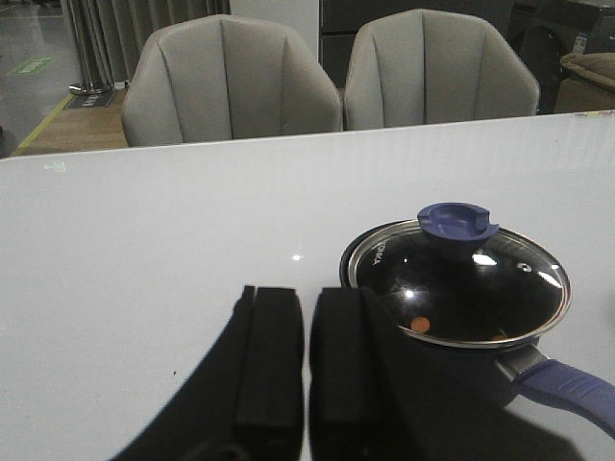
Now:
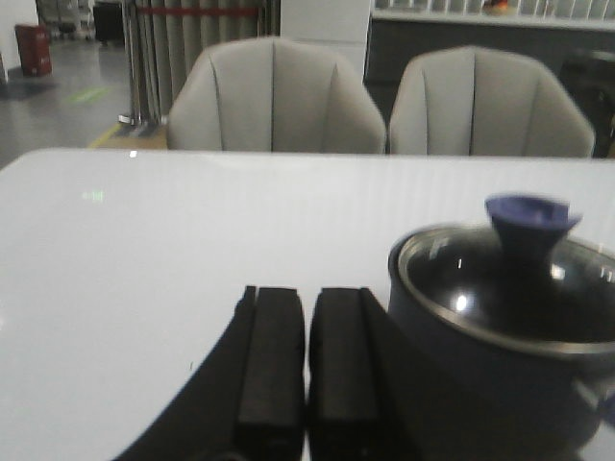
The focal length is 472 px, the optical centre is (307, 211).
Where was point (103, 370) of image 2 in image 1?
[97, 389]
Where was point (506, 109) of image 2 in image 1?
[456, 68]
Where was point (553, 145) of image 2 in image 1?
[500, 100]
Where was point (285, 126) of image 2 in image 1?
[243, 103]
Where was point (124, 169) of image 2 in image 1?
[87, 173]
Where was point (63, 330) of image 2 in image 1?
[55, 355]
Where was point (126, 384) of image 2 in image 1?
[120, 401]
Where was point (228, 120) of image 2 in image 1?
[184, 104]
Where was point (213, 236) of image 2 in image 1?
[183, 240]
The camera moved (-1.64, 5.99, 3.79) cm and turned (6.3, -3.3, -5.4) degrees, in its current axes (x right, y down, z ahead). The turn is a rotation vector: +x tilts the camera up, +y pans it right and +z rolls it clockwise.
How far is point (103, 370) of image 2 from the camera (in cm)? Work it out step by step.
In image 1: (97, 389)
Lens distortion: small
With the camera's turn undone = (97, 389) rotated by (-6.3, 3.3, 5.4) degrees = (102, 425)
Parallax in y = 425 - 370 = 55 px
Pixels from centre = 425 - 211 = 214 px
Depth = (focal length * move down - pixels from centre * move ahead) / parallax = (472 * 5.99 - 214 * 3.79) / 55 = (2827.28 - 811.06) / 55 = 2016.22 / 55 = 36.7 cm
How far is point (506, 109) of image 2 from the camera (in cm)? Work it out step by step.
In image 1: (456, 68)
Lens distortion: small
With the camera's turn undone = (456, 68) rotated by (-6.3, 3.3, 5.4) degrees = (493, 136)
Parallax in y = 136 - 109 = 27 px
Pixels from centre = 136 - 211 = -75 px
Depth = (focal length * move down - pixels from centre * move ahead) / parallax = (472 * 5.99 - (-75) * 3.79) / 27 = (2827.28 - (-284.25)) / 27 = 3111.53 / 27 = 115.2 cm
